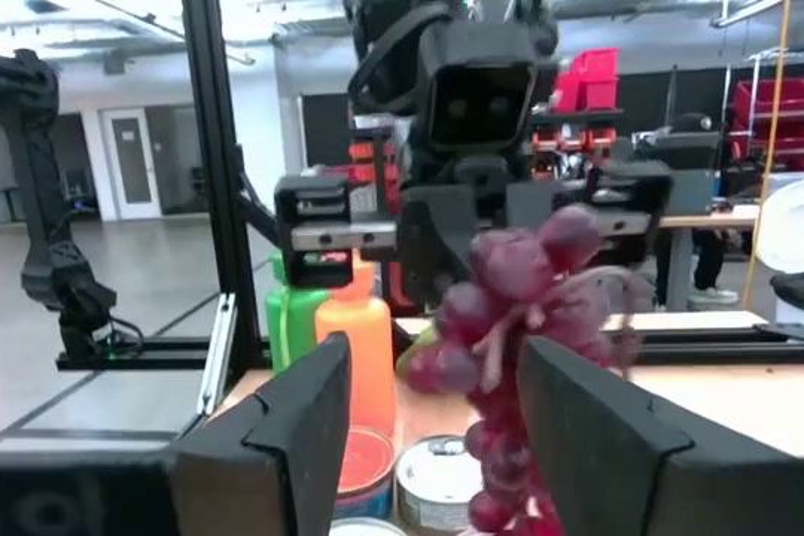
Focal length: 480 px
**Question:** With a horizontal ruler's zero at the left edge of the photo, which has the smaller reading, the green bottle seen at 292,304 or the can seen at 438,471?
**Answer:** the green bottle

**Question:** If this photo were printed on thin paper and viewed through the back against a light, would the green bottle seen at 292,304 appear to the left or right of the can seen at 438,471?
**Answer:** right

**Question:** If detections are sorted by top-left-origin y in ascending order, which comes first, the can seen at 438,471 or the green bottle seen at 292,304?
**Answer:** the green bottle

